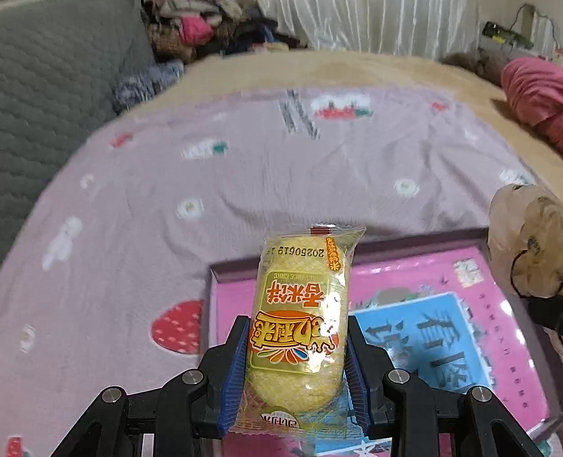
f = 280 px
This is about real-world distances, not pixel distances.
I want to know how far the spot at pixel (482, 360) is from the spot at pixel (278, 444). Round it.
approximately 19 centimetres
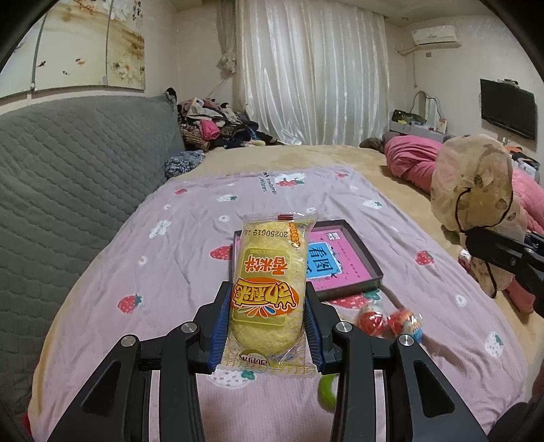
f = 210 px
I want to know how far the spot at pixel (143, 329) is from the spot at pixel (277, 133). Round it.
approximately 248 centimetres
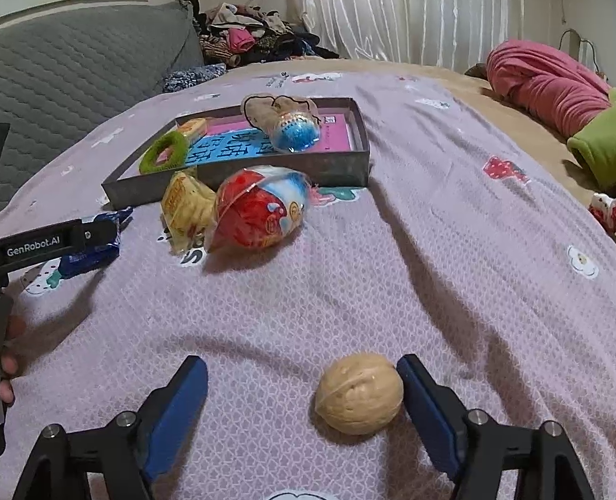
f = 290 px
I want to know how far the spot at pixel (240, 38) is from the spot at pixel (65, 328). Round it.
approximately 182 centimetres
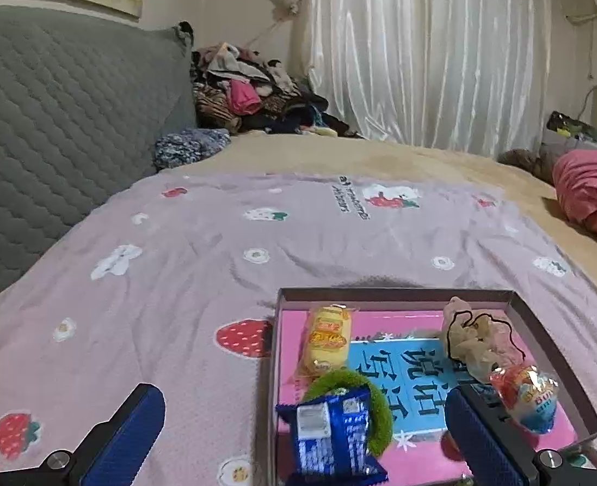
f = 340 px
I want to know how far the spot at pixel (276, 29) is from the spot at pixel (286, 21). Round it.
approximately 10 centimetres
